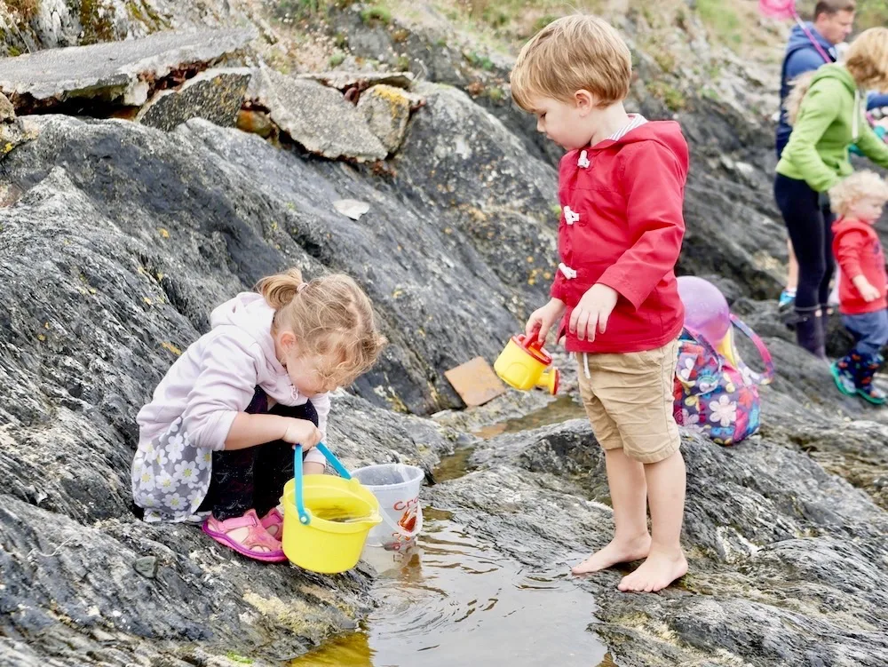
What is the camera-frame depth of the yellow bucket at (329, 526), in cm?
279.3
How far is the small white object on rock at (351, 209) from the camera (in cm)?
673.0
